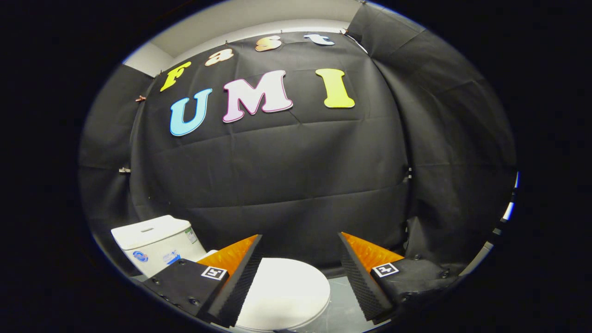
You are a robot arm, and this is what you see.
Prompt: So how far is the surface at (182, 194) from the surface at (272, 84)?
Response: Looks like 34.1 in.

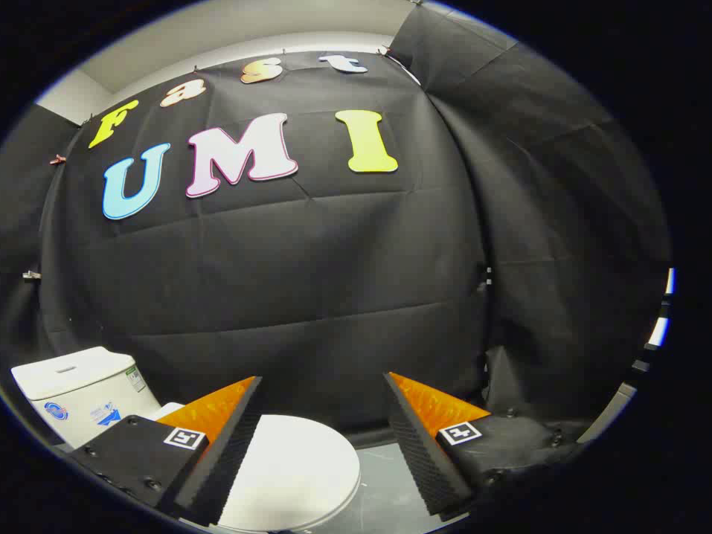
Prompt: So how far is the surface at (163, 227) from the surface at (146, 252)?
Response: Looks like 4.5 in.

